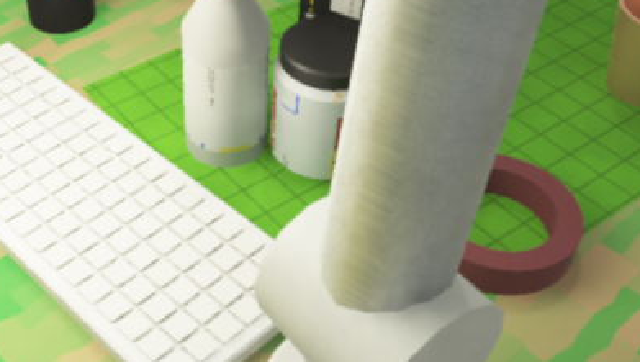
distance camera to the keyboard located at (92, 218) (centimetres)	59
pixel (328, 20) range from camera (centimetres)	63
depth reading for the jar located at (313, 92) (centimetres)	60
